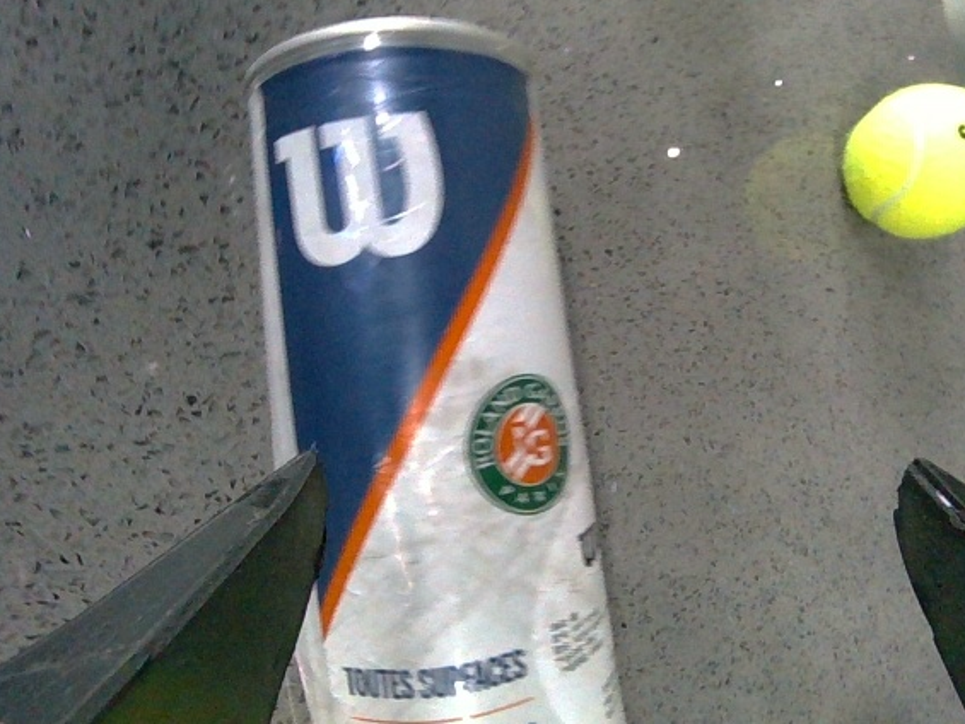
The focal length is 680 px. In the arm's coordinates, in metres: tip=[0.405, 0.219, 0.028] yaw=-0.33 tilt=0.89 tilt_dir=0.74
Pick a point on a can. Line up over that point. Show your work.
Can: at (417, 330)
Going straight down, the gripper lands at: (468, 475)
Offset right in the image ≈ -0.014 m
Offset up in the image ≈ 0.028 m
Image right, in the arm's axes = (cos(yaw), sin(yaw)) = (cos(-0.33), sin(-0.33)) = (0.946, -0.324)
Image up, in the arm's axes = (-sin(yaw), cos(yaw)) = (0.324, 0.946)
Move = offset right × image right + offset up × image up = -0.014 × (0.946, -0.324) + 0.028 × (0.324, 0.946) = (-0.004, 0.031) m
Goal = tip + move = (0.405, 0.219) + (-0.004, 0.031) = (0.401, 0.250) m
Distance to move = √((-0.004)² + 0.031²) = 0.031 m
Lined up before the move (within 0.02 m)? 0.031 ≥ 0.02, so no
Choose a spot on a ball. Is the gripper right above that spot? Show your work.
Ball: at (929, 156)
Going straight down, the gripper lands at: (468, 475)
Offset right in the image ≈ 0.208 m
Offset up in the image ≈ 0.133 m
Image right, in the arm's axes = (cos(yaw), sin(yaw)) = (cos(-0.33), sin(-0.33)) = (0.946, -0.324)
Image up, in the arm's axes = (-sin(yaw), cos(yaw)) = (0.324, 0.946)
Move = offset right × image right + offset up × image up = 0.208 × (0.946, -0.324) + 0.133 × (0.324, 0.946) = (0.240, 0.058) m
Goal = tip + move = (0.405, 0.219) + (0.240, 0.058) = (0.645, 0.277) m
Distance to move = √(0.240² + 0.058²) = 0.247 m
Lined up (within 0.02 m)? 0.247 ≥ 0.02, so no
